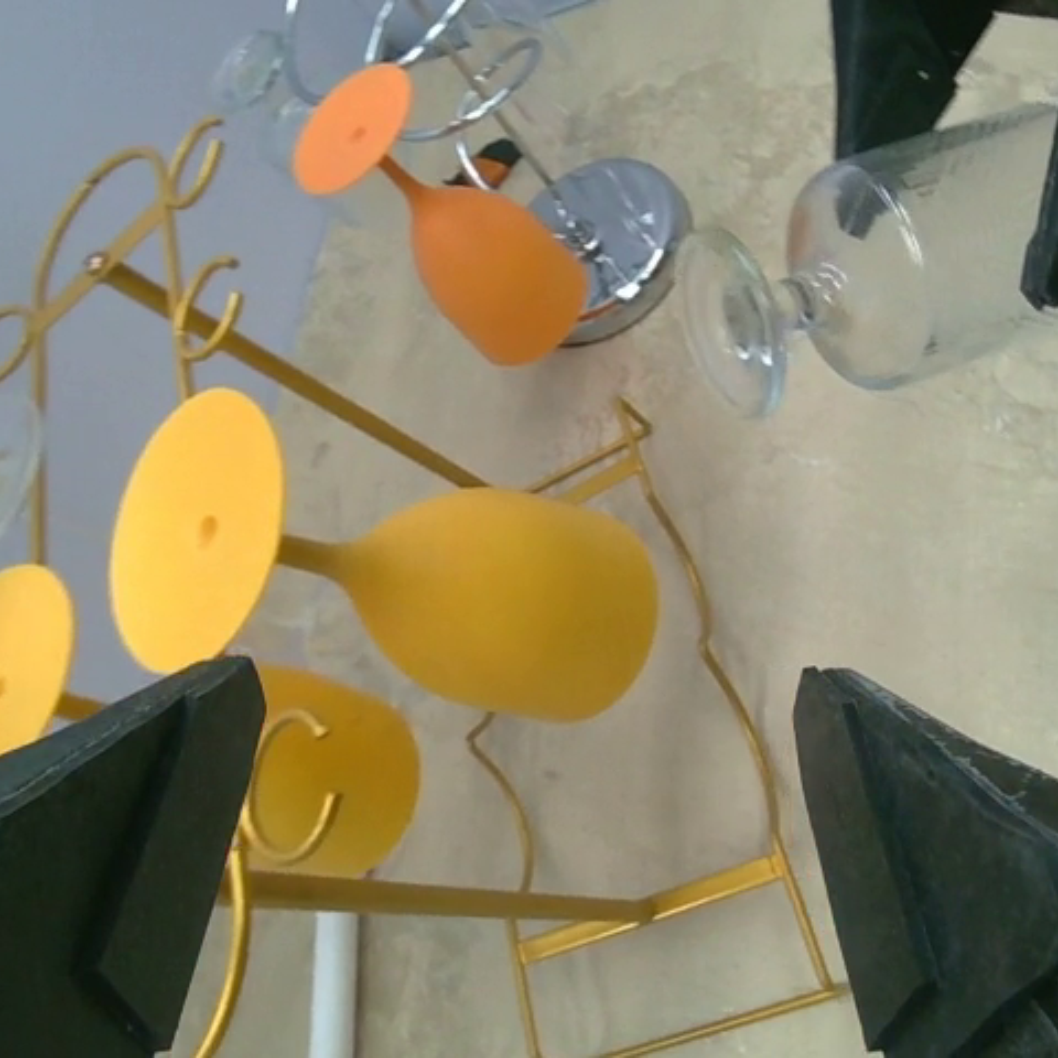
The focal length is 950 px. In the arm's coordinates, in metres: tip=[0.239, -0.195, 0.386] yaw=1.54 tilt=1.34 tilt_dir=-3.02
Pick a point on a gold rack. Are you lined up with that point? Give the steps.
Gold rack: pixel (616, 463)
Where the gripper would land if it went straight down: (969, 890)
Gap right in the image ≈ -0.146 m
Gap up in the image ≈ 0.238 m
Image right, in the arm's axes = (cos(yaw), sin(yaw)) = (cos(1.54), sin(1.54)) = (0.031, 1.000)
Image up, in the arm's axes = (-sin(yaw), cos(yaw)) = (-1.000, 0.031)
Move = gap right × image right + gap up × image up = -0.146 × (0.031, 1.000) + 0.238 × (-1.000, 0.031) = (-0.243, -0.139) m
Goal = tip + move = (0.239, -0.195) + (-0.243, -0.139) = (-0.004, -0.334) m
Length of the move = √((-0.243)² + (-0.139)²) = 0.280 m
Lined up (within 0.02 m)? 0.280 ≥ 0.02, so no
